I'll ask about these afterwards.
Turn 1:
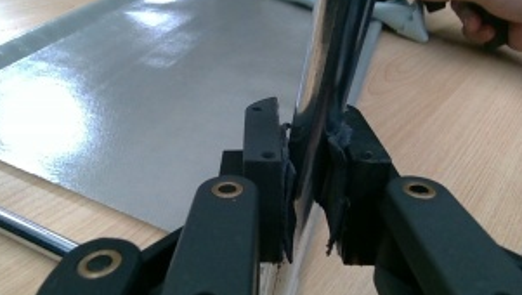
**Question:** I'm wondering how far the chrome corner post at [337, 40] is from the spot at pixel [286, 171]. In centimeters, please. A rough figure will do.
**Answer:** 3

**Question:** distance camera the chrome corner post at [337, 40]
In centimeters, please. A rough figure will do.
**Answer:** 8

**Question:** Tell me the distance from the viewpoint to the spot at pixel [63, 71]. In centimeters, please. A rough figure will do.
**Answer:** 28

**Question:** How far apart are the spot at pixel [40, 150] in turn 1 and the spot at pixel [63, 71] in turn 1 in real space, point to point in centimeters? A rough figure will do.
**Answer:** 9

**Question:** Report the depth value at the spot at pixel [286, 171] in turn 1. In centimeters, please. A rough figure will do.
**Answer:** 9

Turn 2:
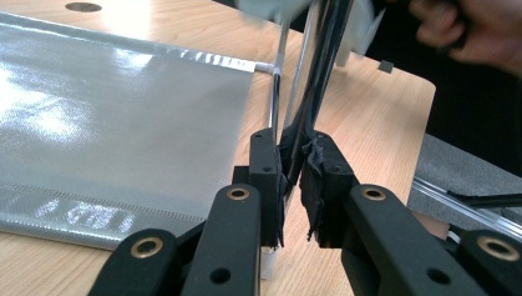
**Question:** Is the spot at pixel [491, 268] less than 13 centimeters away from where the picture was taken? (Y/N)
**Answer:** Y

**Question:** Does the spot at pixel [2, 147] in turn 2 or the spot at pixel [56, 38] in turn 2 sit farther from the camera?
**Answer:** spot at pixel [56, 38] in turn 2

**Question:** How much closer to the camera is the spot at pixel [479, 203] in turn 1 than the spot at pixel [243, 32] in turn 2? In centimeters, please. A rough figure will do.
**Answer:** 24

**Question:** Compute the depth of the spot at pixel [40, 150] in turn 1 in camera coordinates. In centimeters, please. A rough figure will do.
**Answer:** 22

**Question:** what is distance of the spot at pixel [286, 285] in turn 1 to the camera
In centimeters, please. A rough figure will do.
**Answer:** 13

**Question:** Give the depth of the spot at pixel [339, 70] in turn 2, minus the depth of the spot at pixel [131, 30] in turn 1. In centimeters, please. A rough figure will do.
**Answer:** 6

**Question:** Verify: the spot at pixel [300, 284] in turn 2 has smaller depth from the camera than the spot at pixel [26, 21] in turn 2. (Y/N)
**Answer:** Y

